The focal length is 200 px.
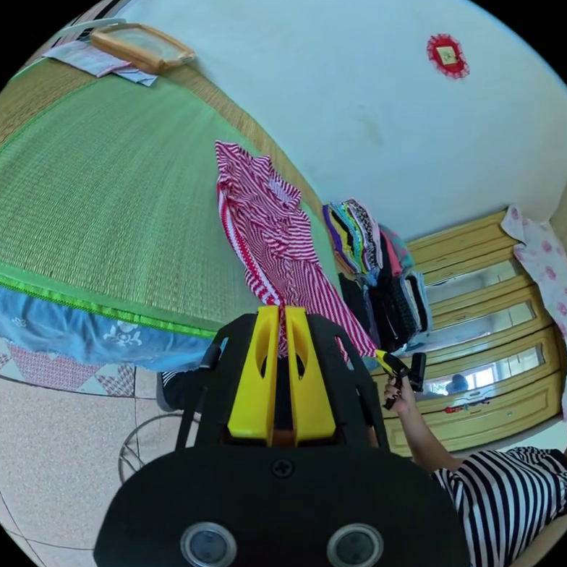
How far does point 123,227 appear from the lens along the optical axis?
27.4 cm

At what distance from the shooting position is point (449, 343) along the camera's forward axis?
55.47 inches

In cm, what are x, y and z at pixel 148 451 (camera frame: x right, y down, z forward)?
(-60.9, 70.9, 56.6)

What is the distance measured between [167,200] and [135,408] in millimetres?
845

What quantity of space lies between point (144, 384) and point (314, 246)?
1.040m

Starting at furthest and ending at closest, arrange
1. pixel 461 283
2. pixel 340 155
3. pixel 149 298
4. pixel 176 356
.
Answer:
pixel 461 283, pixel 340 155, pixel 176 356, pixel 149 298

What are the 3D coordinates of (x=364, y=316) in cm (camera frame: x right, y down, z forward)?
(55.1, 21.1, 130.8)

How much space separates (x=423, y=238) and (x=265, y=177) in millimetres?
1898

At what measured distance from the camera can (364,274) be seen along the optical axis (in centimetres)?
155.9

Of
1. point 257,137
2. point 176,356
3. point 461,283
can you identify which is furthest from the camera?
point 461,283

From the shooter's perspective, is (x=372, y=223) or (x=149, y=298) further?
(x=372, y=223)

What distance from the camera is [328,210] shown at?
1.395 meters

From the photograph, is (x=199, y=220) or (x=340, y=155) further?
(x=340, y=155)

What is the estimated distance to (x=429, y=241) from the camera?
5.906ft

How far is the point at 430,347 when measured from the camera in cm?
150.6

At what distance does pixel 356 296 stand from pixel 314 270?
601 mm

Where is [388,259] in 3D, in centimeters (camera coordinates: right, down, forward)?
(86.7, -22.4, 156.4)

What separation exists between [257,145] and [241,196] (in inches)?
18.68

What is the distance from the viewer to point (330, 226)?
1.351 metres

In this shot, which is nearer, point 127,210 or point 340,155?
point 127,210

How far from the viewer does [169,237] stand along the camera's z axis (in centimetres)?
34.7

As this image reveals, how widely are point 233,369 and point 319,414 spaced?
3.9cm

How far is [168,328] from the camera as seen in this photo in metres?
0.285
